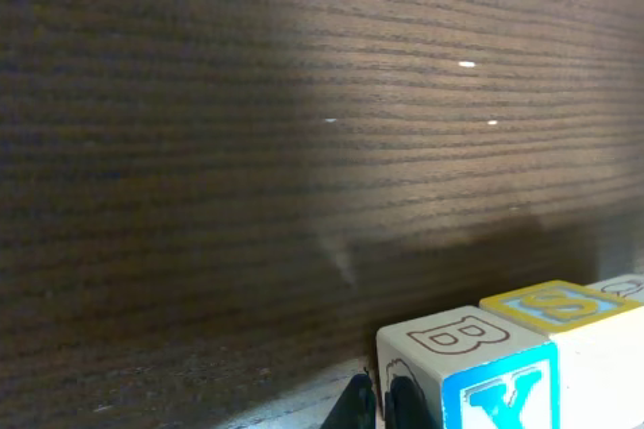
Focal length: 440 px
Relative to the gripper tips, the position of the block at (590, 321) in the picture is higher.
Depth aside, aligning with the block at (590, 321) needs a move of 48 mm right and 13 mm up.
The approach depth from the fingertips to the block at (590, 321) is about 11 mm.
